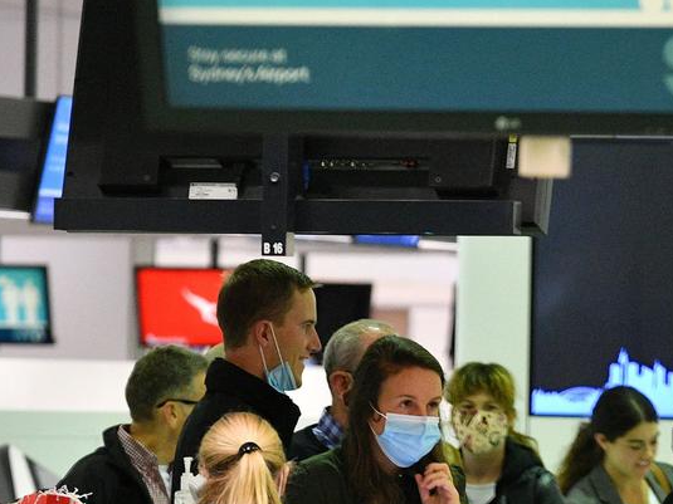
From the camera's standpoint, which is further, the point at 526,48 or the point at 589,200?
the point at 589,200

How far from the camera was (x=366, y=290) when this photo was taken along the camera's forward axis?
3269cm

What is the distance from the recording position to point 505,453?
13179 millimetres

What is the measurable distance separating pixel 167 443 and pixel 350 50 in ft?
16.7

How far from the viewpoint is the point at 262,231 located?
954cm

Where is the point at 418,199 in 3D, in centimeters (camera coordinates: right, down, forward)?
(18, -12, 947)

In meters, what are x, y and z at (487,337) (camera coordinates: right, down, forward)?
(0.65, 0.37, 18.37)

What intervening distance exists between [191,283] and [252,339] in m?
23.8

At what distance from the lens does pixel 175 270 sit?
110 feet

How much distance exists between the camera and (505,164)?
9.38m

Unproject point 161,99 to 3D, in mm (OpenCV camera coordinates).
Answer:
(-264, -230, 6442)

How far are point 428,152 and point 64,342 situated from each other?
2626cm

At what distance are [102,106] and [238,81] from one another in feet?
12.0

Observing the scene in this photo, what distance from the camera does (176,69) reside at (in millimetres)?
6442

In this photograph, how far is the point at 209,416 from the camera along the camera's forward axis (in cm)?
956

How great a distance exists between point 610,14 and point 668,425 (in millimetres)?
11641

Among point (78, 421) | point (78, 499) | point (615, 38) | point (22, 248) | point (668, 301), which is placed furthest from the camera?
point (22, 248)

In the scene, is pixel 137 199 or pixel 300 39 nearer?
pixel 300 39

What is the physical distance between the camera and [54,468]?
75.7ft

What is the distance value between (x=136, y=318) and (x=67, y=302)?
0.89 meters

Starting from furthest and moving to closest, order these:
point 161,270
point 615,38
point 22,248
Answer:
point 22,248 → point 161,270 → point 615,38

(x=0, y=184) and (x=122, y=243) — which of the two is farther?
(x=122, y=243)

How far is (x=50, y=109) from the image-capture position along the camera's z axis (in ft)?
63.2
